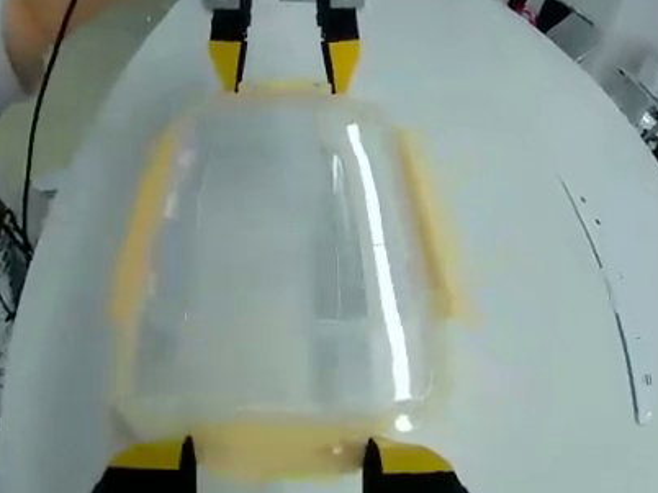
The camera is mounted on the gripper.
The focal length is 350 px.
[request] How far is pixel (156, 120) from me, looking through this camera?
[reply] 31.6 cm.
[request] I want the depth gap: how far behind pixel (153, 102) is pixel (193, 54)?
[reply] 7.1 cm.
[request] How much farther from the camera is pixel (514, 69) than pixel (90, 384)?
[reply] 39.0 cm.
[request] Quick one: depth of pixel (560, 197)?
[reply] 35.1 cm.
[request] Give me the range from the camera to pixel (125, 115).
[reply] 31.9 cm.
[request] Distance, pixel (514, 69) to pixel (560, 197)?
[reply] 37.8 cm.
